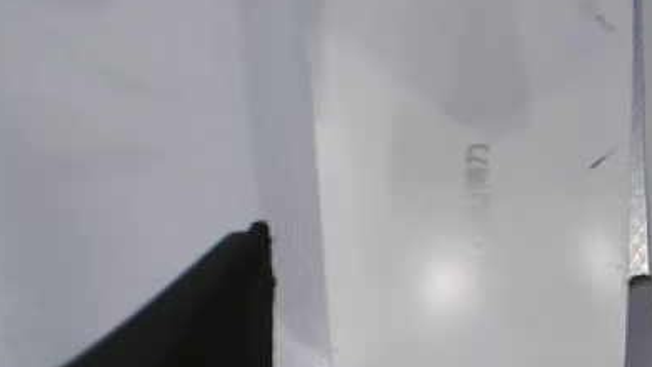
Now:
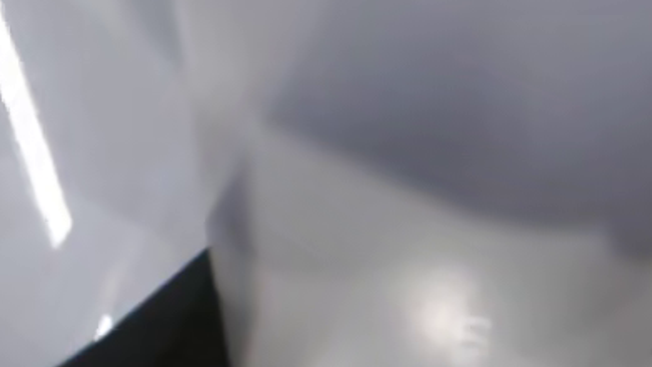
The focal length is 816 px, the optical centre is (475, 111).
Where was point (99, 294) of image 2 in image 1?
[198, 218]
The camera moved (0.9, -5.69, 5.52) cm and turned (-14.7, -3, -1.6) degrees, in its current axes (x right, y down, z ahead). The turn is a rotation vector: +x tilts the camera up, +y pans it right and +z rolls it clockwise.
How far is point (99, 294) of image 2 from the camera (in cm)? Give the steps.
In image 1: (198, 218)
Lens distortion: small
With the camera's turn undone = (198, 218) rotated by (14.7, 3, 1.6) degrees = (245, 0)
Shift in y = 0 - 294 = -294 px
Pixels from centre = 0 - 111 = -111 px
Depth = (focal length × move down - pixels from centre × move ahead) / shift = (816 × (-5.69) - (-111) × 5.52) / (-294) = (-4643.04 - (-612.72)) / (-294) = -4030.32 / (-294) = 13.7 cm
